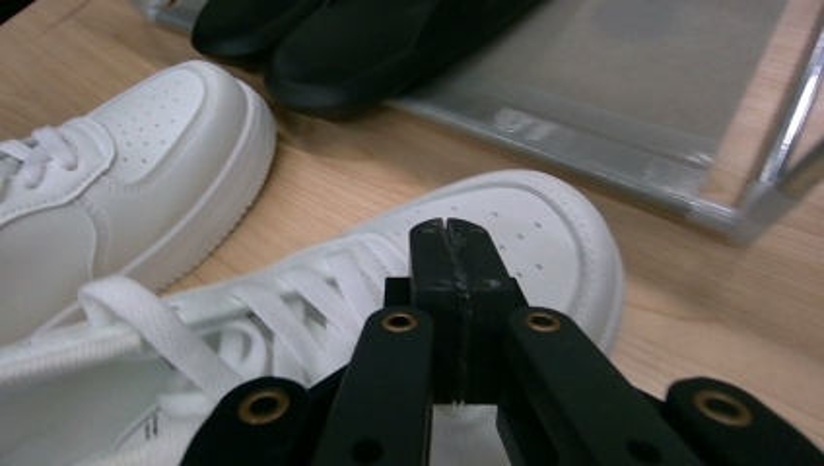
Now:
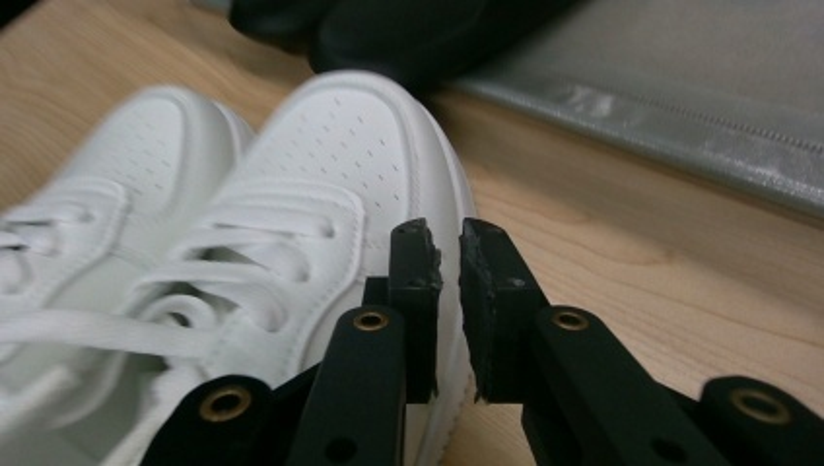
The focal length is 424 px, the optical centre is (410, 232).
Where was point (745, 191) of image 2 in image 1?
[621, 192]
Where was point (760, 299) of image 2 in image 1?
[627, 278]
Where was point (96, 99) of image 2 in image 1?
[65, 113]
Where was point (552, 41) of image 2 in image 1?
[477, 66]
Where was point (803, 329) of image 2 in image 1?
[656, 300]
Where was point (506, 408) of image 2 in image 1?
hidden
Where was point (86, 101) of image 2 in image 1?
[55, 115]
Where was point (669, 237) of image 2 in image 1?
hidden
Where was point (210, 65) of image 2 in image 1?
hidden
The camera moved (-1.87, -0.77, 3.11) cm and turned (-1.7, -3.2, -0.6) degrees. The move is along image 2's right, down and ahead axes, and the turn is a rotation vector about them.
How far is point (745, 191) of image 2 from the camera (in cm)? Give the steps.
In image 1: (621, 192)
Lens distortion: small
Corrected for the turn = (621, 192) rotated by (1.7, 3.2, 0.6) degrees = (653, 180)
Shift in x = 653 - 745 = -92 px
Pixels from centre = 653 - 410 = 243 px
Depth = (focal length × move right - pixels from centre × move ahead) / shift = (424 × (-1.87) - 243 × 3.11) / (-92) = (-792.88 - 755.73) / (-92) = -1548.61 / (-92) = 16.8 cm
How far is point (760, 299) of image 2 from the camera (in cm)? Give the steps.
In image 1: (627, 278)
Lens distortion: small
Corrected for the turn = (627, 278) rotated by (1.7, 3.2, 0.6) degrees = (657, 269)
Shift in x = 657 - 760 = -103 px
Pixels from centre = 657 - 410 = 247 px
Depth = (focal length × move right - pixels from centre × move ahead) / shift = (424 × (-1.87) - 247 × 3.11) / (-103) = (-792.88 - 768.17) / (-103) = -1561.05 / (-103) = 15.2 cm
